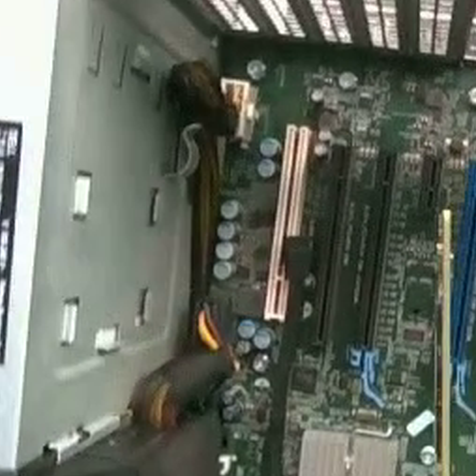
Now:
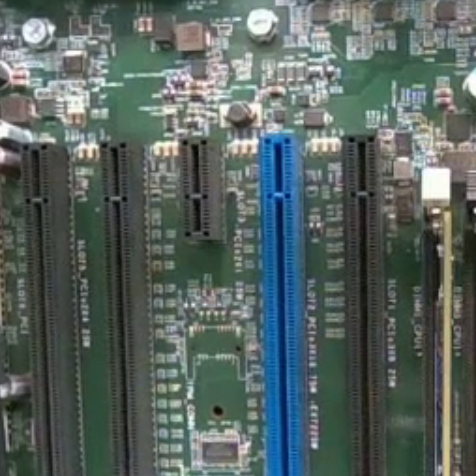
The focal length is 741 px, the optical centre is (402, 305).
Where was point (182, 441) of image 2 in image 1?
[393, 326]
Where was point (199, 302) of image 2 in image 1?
[415, 248]
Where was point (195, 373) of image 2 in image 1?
[406, 288]
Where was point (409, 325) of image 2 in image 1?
out of view
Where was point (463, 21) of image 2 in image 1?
out of view
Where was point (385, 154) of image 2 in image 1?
out of view
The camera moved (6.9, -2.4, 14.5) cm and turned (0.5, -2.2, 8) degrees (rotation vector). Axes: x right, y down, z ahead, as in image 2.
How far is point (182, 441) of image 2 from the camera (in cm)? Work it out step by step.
In image 1: (393, 326)
Lens distortion: small
Without the rotation = (393, 326) rotated by (-0.5, 2.2, -8) degrees = (425, 332)
Disparity in x = 425 − 182 = 243 px
Pixels from centre = 425 − 402 = 23 px
Depth = (focal length × move right − pixels from centre × move ahead) ÷ disparity = (741 × 6.9 − 23 × 14.5) ÷ 243 = (5112.9 − 333.5) ÷ 243 = 4779.4 ÷ 243 = 19.7 cm
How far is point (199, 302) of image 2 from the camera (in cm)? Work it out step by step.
In image 1: (415, 248)
Lens distortion: small
Without the rotation = (415, 248) rotated by (-0.5, 2.2, -8) degrees = (436, 251)
Disparity in x = 436 − 199 = 237 px
Pixels from centre = 436 − 402 = 34 px
Depth = (focal length × move right − pixels from centre × move ahead) ÷ disparity = (741 × 6.9 − 34 × 14.5) ÷ 237 = (5112.9 − 493) ÷ 237 = 4619.9 ÷ 237 = 19.5 cm
